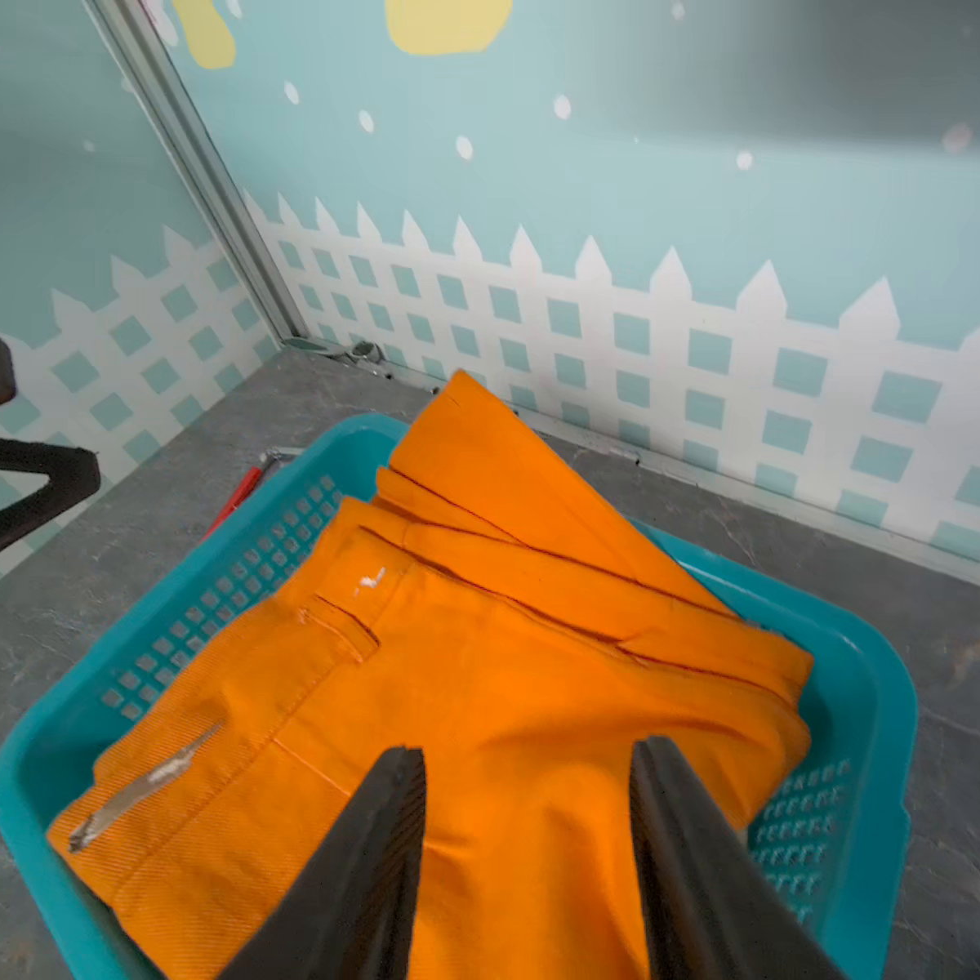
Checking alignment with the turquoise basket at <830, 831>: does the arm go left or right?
right

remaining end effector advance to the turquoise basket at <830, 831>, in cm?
7.0 centimetres more.

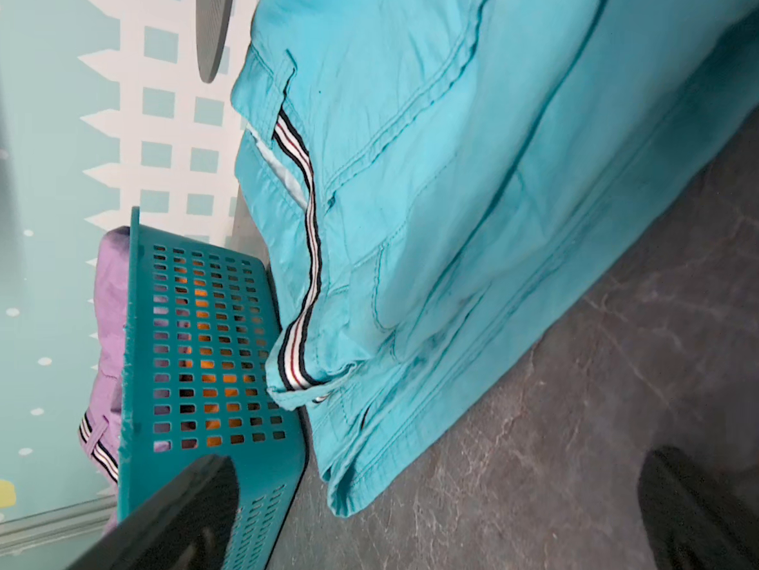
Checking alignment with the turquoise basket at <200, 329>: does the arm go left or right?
left

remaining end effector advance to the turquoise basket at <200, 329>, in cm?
19.2 centimetres more.

